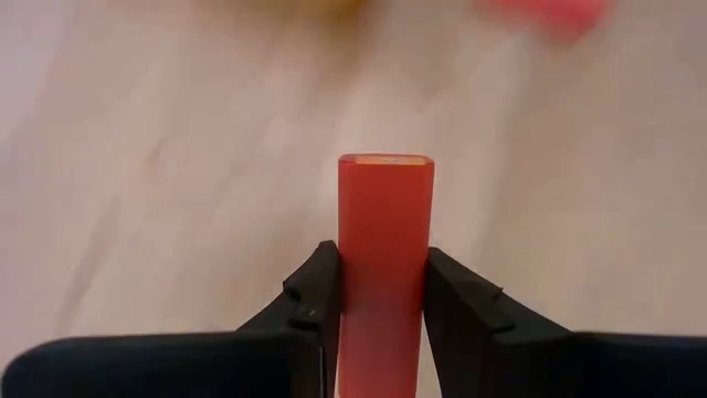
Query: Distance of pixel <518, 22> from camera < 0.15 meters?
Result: No
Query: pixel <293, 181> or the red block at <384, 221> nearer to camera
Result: The red block at <384, 221>
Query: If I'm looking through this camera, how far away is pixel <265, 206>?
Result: 0.185 meters
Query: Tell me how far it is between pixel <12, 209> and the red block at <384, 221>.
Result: 0.182 meters
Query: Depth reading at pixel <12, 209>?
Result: 0.164 meters
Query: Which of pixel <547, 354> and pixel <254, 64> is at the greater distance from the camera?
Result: Pixel <254, 64>
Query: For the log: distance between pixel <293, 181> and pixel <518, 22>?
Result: 0.176 meters
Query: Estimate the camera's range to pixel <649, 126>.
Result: 0.236 meters
